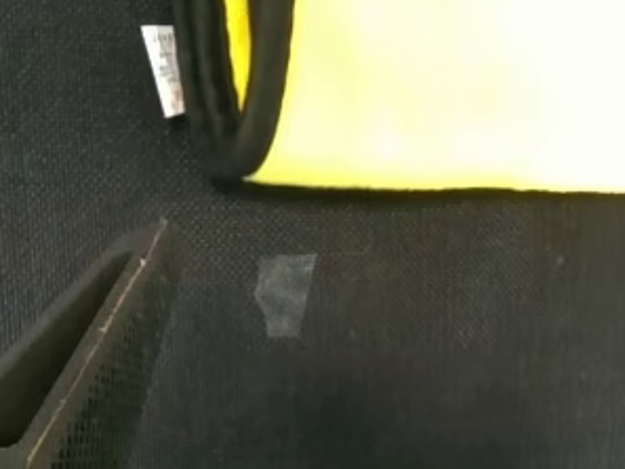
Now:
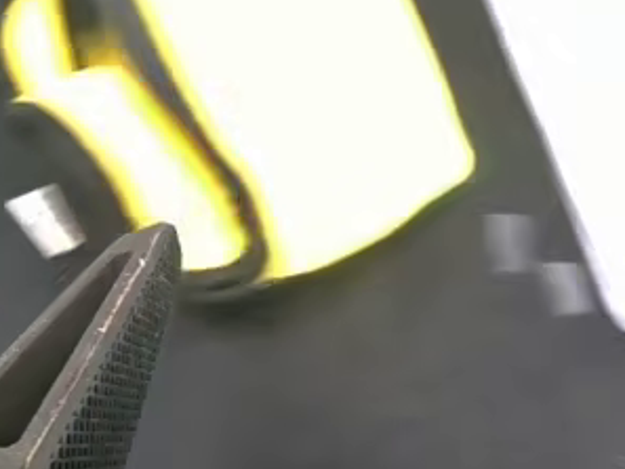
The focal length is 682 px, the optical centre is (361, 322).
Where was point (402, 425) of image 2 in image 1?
[605, 424]
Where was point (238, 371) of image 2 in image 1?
[468, 327]
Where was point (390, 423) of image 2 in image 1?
[594, 419]
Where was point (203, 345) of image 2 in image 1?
[441, 291]
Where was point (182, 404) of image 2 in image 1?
[405, 351]
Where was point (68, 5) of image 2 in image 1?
out of view
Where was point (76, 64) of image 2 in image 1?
out of view
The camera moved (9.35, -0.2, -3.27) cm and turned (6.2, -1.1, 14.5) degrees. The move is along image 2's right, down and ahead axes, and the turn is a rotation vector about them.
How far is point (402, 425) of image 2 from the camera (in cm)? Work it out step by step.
In image 1: (605, 424)
Lens distortion: small
Corrected for the turn = (605, 424) rotated by (-6.2, 1.1, -14.5) degrees = (652, 433)
Disparity in x = 652 - 402 = 250 px
Pixels from centre = 652 - 361 = 291 px
Depth = (focal length · move right - pixels from centre · move ahead) / disparity = (682 · 9.35 - 291 · (-3.27)) / 250 = (6376.7 - (-951.57)) / 250 = 7328.27 / 250 = 29.3 cm
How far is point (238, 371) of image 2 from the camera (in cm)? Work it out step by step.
In image 1: (468, 327)
Lens distortion: small
Corrected for the turn = (468, 327) rotated by (-6.2, 1.1, -14.5) degrees = (489, 372)
Disparity in x = 489 - 238 = 251 px
Pixels from centre = 489 - 361 = 128 px
Depth = (focal length · move right - pixels from centre · move ahead) / disparity = (682 · 9.35 - 128 · (-3.27)) / 251 = (6376.7 - (-418.56)) / 251 = 6795.26 / 251 = 27.1 cm
